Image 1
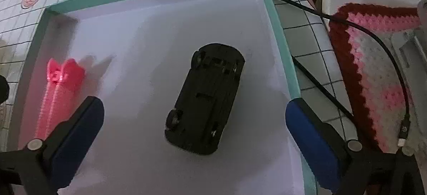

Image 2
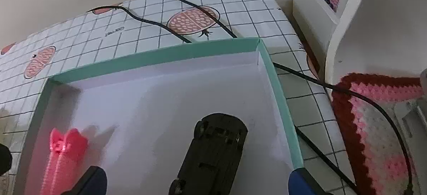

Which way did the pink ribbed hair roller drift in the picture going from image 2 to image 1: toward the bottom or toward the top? toward the top
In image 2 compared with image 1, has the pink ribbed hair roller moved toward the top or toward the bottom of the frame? toward the bottom
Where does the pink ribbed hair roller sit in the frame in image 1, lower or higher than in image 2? higher
